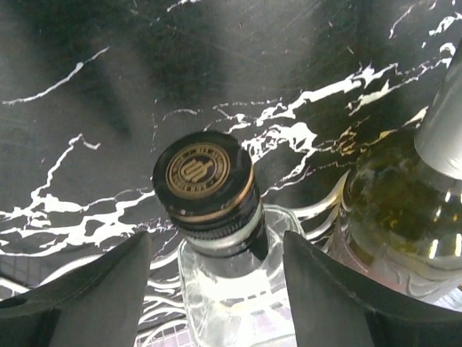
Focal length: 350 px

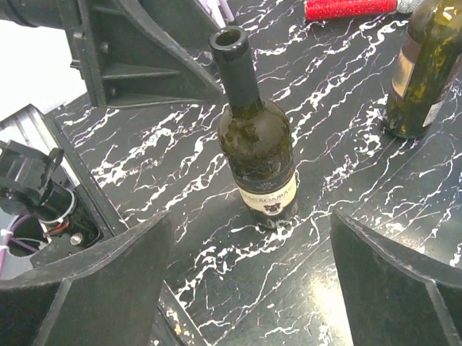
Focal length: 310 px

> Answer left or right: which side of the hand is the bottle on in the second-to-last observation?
right
